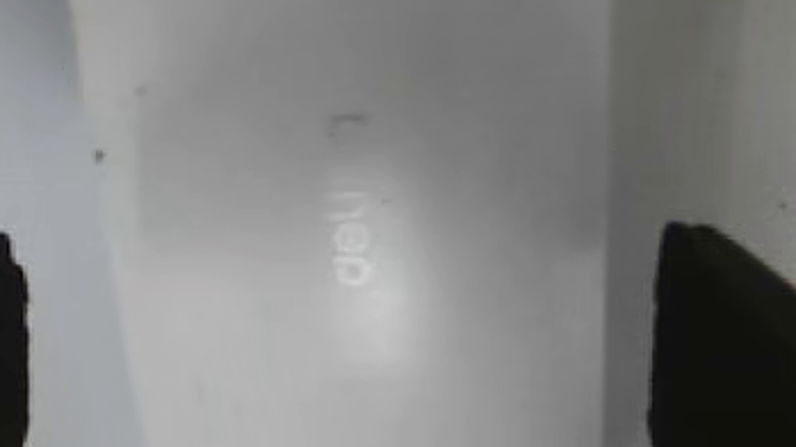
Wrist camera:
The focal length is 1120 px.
1. Given the gripper's current pointing direction, how far ahead of the fingertips is the eraser located at (x=334, y=23)?
2.2 centimetres
2. How much should the hand move up or down, in its own frame, to line up with the eraser located at (x=334, y=23)?
A. down 2.4 centimetres
B. up 2.4 centimetres
B
